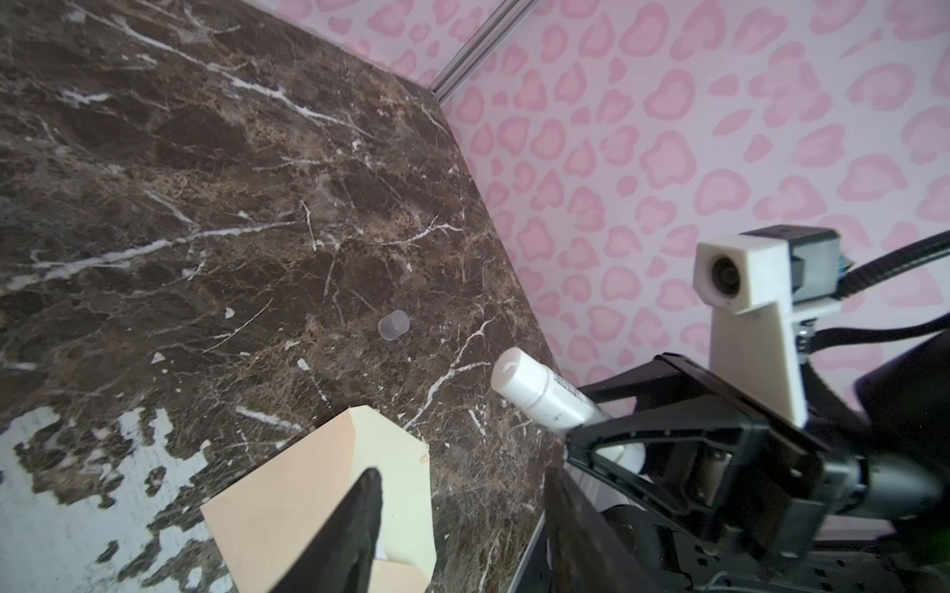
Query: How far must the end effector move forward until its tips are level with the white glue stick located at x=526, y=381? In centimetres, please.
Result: 6.3 centimetres or so.
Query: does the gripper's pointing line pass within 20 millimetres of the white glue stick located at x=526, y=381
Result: nope
